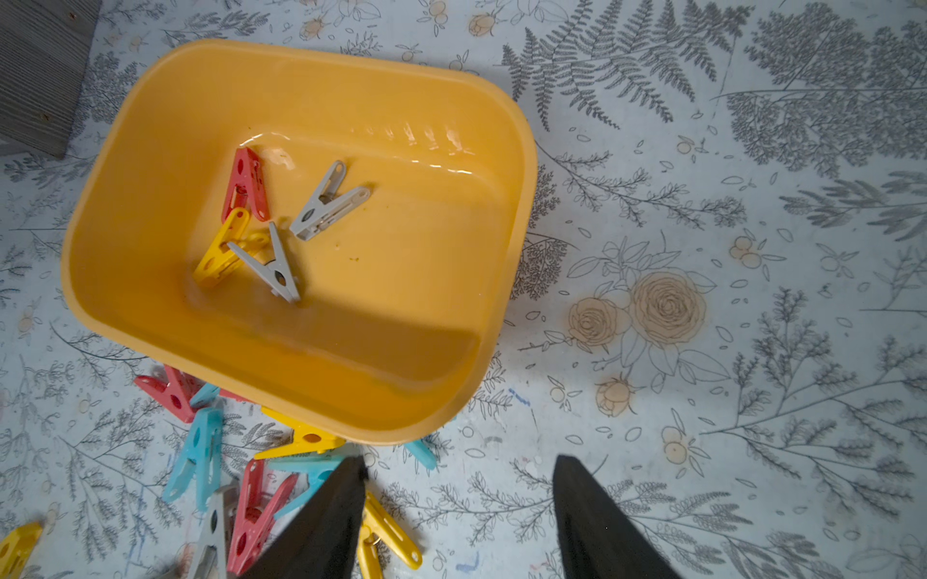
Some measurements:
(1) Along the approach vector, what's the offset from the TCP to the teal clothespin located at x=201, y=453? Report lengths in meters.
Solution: about 0.075 meters
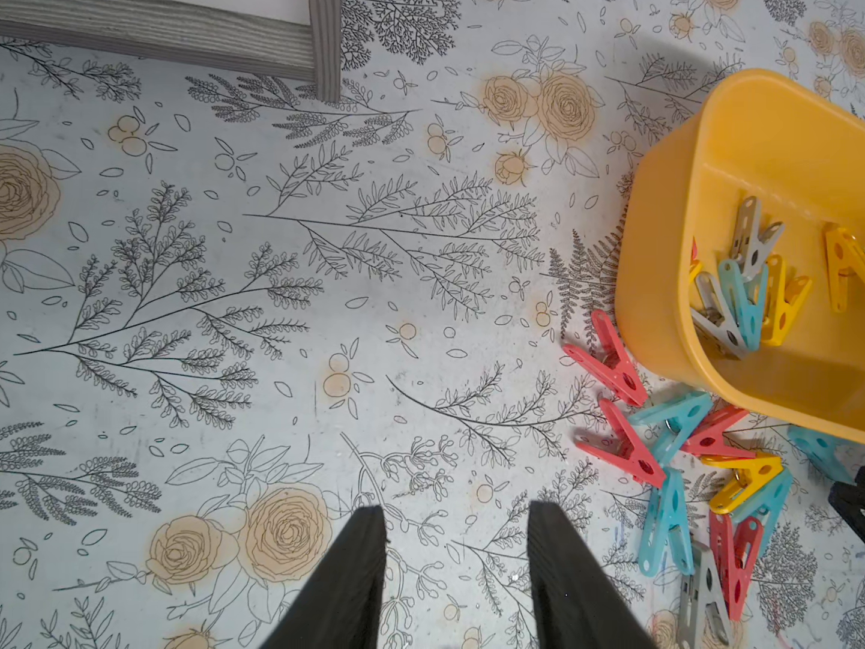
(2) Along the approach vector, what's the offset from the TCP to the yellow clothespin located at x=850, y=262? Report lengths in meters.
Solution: about 0.206 meters
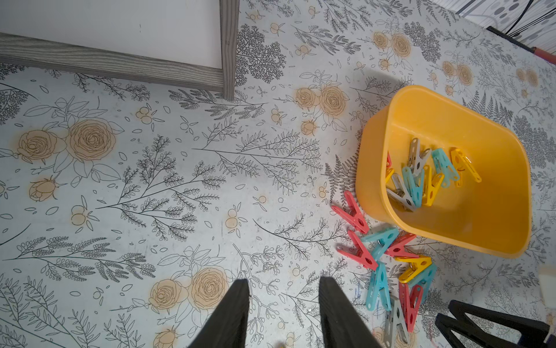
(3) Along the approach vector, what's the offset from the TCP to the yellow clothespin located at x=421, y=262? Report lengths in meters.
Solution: about 0.128 meters
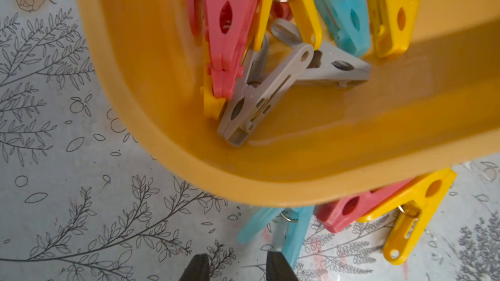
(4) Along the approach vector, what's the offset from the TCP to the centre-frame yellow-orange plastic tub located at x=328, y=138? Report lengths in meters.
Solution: about 0.036 meters
